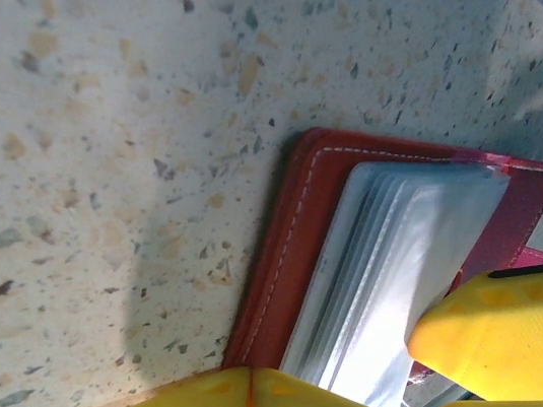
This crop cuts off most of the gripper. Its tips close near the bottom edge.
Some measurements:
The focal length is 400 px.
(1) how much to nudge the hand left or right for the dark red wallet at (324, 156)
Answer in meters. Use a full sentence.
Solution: Laterally, the dark red wallet at (324, 156) lies away from the gripper tips by 0.013 meters right.
